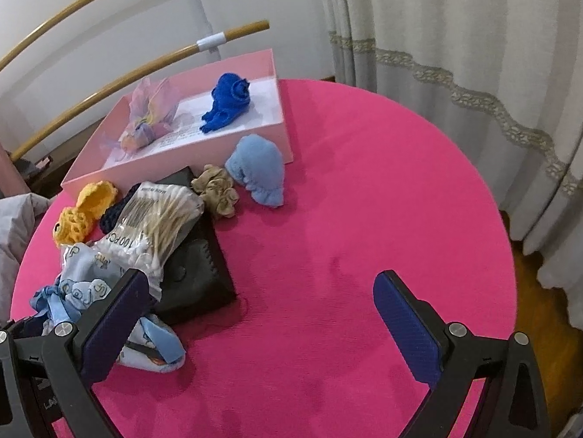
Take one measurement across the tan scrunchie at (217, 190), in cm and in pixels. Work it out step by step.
Physical span ≈ 4.7 cm
Edges: (203, 170), (233, 216)
Span in the image = √((233 − 203)² + (216 − 170)²) = 55 px
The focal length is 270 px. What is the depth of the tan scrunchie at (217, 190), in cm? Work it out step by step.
Depth = focal length × physical span ÷ span in the image = 270 × 4.7 ÷ 55 = 23.1 cm
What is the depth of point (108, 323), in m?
0.07
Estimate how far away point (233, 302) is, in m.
0.18
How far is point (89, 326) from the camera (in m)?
0.07
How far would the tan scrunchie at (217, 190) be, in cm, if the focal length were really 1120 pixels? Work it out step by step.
Depth = focal length × physical span ÷ span in the image = 1120 × 4.7 ÷ 55 = 95.7 cm
